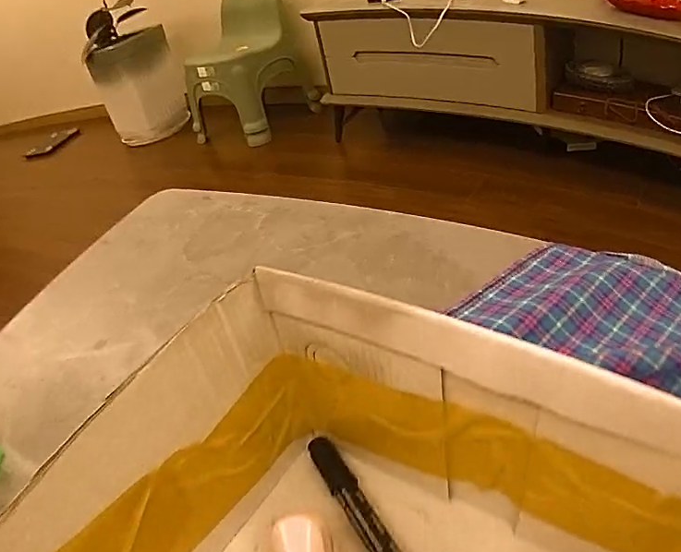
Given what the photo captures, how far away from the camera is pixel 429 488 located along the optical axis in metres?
0.266

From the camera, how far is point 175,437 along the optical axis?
225mm

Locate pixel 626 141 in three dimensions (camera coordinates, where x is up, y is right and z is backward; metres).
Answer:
(0.357, 0.666, -1.217)

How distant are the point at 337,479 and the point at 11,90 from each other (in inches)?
139.07

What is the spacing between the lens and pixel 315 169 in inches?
65.03

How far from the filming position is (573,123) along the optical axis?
128.0cm

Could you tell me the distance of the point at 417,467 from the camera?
0.261 metres

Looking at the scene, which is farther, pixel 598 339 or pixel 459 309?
pixel 459 309

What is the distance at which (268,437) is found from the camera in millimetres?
277

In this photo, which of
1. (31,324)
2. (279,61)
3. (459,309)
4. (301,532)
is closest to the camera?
(301,532)

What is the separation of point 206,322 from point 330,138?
165.1 cm

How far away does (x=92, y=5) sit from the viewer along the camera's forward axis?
7.267ft

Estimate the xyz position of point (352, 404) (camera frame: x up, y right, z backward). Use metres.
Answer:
(-0.060, 0.006, -0.261)

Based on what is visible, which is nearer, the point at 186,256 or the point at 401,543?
the point at 401,543

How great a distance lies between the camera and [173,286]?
0.475 m

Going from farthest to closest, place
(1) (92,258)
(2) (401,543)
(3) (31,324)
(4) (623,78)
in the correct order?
1. (4) (623,78)
2. (1) (92,258)
3. (3) (31,324)
4. (2) (401,543)

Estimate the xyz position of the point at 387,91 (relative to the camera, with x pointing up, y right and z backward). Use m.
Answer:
(0.519, 0.127, -1.525)

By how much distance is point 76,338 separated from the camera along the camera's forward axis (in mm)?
448

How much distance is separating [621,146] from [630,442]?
5.177 feet

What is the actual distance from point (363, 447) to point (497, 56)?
124.3cm

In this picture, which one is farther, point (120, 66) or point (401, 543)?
point (120, 66)

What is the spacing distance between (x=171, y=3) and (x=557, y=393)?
2.310 meters

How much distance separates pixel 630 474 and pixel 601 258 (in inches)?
9.70
